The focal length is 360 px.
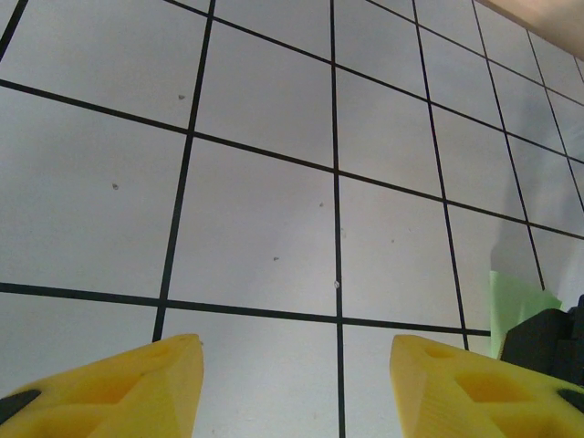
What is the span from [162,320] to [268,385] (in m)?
0.062

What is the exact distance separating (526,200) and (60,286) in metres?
0.370

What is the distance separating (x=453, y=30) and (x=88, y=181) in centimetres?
39.9

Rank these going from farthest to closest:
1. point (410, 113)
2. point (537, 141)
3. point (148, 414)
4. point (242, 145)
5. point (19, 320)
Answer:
point (537, 141) → point (410, 113) → point (242, 145) → point (19, 320) → point (148, 414)

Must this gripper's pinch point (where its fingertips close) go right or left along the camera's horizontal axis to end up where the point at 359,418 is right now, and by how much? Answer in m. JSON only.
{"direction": "right", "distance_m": 0.036}

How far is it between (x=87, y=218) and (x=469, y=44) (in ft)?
1.367

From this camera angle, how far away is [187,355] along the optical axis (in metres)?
0.082

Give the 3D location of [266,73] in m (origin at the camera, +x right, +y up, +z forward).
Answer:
(-0.017, 0.105, 0.255)

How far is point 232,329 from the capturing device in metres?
0.184

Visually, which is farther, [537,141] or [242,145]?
[537,141]

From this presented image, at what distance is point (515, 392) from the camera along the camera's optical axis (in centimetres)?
6.7

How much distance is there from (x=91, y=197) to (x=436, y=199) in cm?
23.8

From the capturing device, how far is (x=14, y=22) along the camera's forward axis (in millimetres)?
193

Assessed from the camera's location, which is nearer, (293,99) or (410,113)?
(293,99)

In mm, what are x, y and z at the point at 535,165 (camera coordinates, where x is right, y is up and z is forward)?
(248, 56, 362)

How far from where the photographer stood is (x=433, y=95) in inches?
13.05

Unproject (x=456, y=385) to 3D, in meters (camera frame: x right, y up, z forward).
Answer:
(0.031, -0.030, 0.066)

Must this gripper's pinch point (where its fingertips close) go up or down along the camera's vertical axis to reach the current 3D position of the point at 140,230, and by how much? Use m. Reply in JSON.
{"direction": "up", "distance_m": 0.029}

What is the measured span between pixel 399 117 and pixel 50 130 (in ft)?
0.808

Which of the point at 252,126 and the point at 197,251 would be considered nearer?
the point at 197,251

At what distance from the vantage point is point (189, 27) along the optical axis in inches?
9.49

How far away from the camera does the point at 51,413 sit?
5.8cm

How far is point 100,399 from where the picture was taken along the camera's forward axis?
0.233 feet

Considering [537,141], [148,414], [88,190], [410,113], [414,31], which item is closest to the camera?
[148,414]

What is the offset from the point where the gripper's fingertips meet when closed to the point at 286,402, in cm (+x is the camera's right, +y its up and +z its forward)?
(-0.3, -5.8, 8.9)

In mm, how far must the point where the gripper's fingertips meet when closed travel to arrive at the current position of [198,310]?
100

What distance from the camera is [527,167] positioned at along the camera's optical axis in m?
0.356
